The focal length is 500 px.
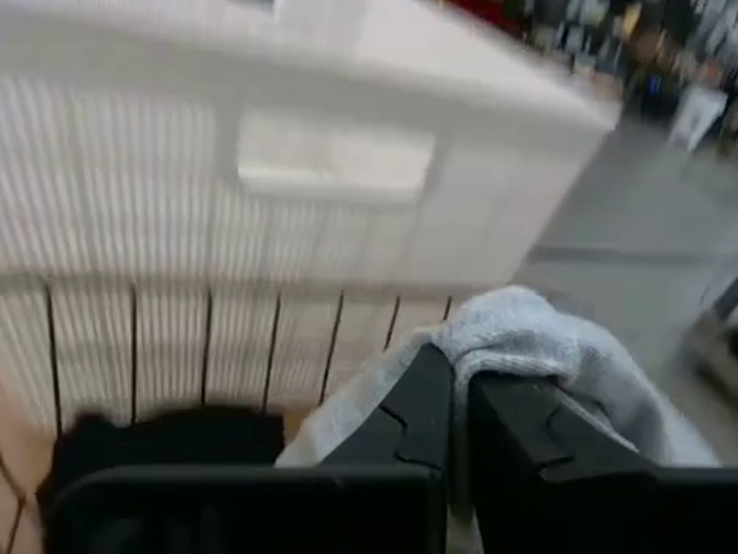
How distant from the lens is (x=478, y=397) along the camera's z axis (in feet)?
0.263

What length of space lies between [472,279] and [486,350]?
0.191m

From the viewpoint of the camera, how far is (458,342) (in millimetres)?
93

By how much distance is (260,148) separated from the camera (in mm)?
184

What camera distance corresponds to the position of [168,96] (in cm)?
16.2

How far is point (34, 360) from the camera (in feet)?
0.762

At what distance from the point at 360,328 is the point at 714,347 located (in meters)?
1.693

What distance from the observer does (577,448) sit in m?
0.060

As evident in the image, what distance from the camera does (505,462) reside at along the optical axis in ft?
0.222

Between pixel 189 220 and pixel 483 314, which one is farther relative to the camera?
pixel 189 220

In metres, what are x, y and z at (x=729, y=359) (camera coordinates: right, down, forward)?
(1.145, 0.262, 1.489)

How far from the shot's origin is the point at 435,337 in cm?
10.0

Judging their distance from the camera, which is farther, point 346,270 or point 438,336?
point 346,270

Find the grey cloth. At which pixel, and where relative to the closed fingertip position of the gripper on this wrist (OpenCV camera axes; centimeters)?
(511,342), offset (0.9, -0.7, -1.7)

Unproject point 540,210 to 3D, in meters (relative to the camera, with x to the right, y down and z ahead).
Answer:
(0.087, -0.034, 0.247)

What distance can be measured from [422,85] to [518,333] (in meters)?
0.123

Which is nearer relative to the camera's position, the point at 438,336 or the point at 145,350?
the point at 438,336

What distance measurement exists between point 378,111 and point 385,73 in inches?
0.55
